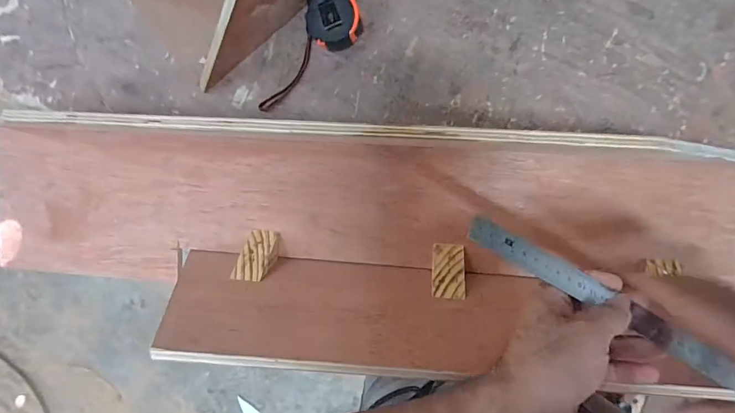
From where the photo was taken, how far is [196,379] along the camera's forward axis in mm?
1416

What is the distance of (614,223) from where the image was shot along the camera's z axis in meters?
0.46

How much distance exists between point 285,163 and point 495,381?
36.2cm

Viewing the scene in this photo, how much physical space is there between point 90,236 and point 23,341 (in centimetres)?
124.8

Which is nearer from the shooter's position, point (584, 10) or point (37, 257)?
point (584, 10)

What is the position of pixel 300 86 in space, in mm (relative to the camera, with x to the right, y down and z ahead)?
(-87, -159, 524)

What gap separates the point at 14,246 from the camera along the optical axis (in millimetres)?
580

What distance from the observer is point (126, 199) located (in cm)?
55.8

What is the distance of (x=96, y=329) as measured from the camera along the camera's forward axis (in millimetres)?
1433

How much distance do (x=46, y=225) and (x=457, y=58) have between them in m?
0.60

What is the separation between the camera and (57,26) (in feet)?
1.82

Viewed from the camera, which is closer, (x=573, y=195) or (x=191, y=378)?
(x=573, y=195)

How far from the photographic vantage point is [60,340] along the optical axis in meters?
1.44

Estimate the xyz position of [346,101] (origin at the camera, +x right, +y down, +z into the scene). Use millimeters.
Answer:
(-26, -138, 517)

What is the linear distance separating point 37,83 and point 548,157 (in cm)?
69.1

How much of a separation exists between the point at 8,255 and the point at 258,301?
16.44 inches

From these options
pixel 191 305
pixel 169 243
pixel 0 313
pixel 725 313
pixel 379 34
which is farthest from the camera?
pixel 0 313

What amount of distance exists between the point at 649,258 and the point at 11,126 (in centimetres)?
82.0

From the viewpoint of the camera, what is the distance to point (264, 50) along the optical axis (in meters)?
0.52

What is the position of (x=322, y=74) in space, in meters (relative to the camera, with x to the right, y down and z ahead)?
(-0.058, -0.172, 0.517)

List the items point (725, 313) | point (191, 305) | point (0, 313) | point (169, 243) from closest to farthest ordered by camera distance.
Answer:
point (725, 313)
point (191, 305)
point (169, 243)
point (0, 313)

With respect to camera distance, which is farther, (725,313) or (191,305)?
(191,305)

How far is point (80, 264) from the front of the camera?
59.0 cm
